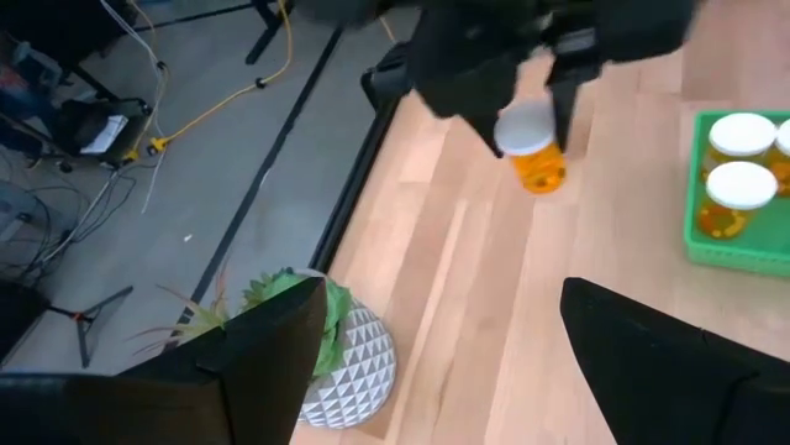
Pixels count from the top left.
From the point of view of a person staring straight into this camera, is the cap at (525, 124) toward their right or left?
left
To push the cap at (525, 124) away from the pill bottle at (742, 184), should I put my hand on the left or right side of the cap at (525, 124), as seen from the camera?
right
